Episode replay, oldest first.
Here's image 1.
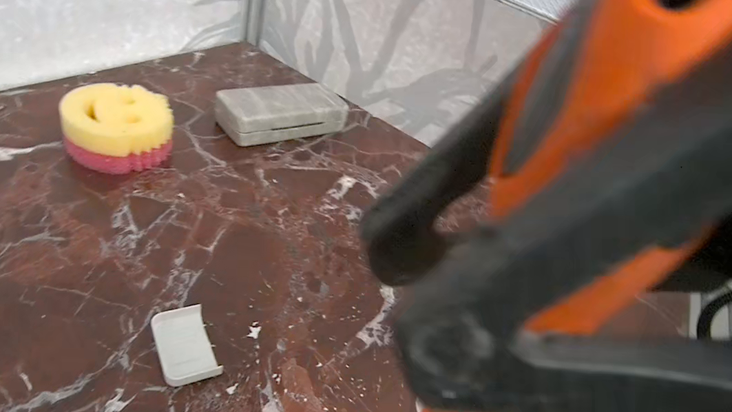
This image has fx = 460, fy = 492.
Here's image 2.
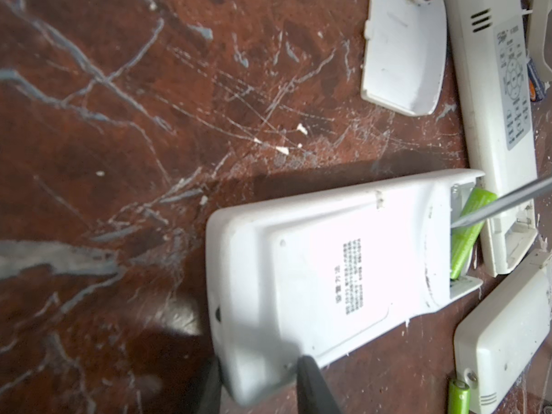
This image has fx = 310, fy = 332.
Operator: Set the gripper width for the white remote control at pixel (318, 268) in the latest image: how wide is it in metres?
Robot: roughly 0.053m
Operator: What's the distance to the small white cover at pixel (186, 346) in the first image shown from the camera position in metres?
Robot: roughly 0.325m
